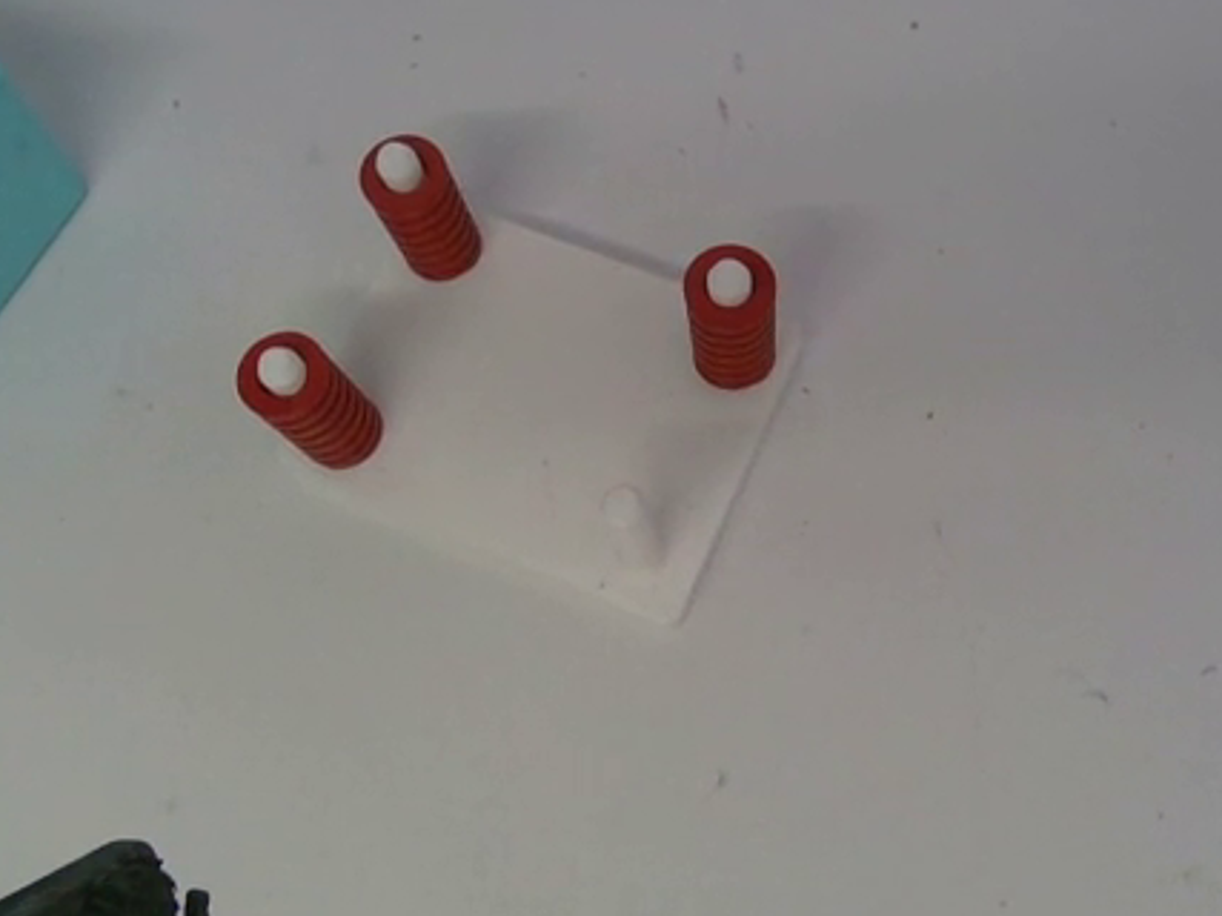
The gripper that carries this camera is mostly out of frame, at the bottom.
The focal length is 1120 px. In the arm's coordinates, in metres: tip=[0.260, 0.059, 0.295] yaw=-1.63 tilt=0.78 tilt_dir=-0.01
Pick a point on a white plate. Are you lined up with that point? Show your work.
White plate: at (539, 450)
Going straight down, the gripper lands at: (751, 904)
Gap right in the picture ~ -0.075 m
Gap up in the picture ~ 0.159 m
Picture right, in the arm's axes = (cos(yaw), sin(yaw)) = (cos(-1.63), sin(-1.63)) = (-0.059, -0.998)
Picture up, in the arm's axes = (-sin(yaw), cos(yaw)) = (0.998, -0.059)
Move = gap right * picture right + gap up * picture up = -0.075 * (-0.059, -0.998) + 0.159 * (0.998, -0.059) = (0.163, 0.065) m
Target = tip + move = (0.260, 0.059) + (0.163, 0.065) = (0.423, 0.124) m
Distance to move = sqrt(0.163**2 + 0.065**2) = 0.175 m
Lined up (within 0.02 m)? 0.175 >= 0.02, so no
